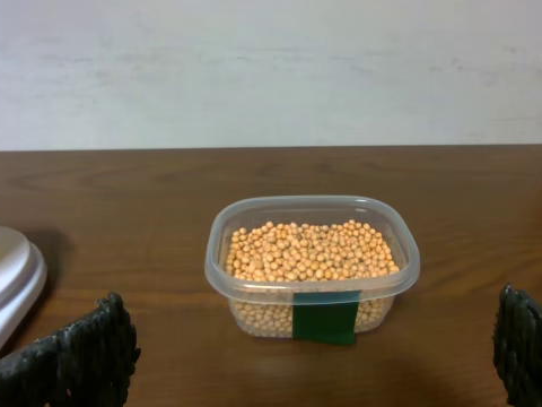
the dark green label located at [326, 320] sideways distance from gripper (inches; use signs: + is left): -0.6
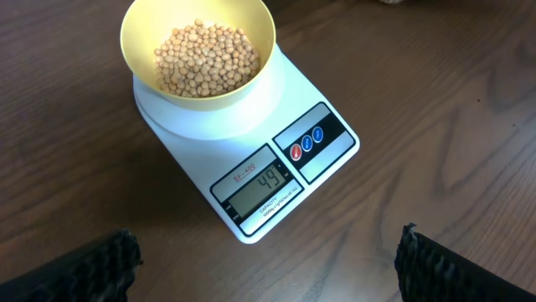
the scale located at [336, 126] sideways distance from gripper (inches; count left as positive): -2.6
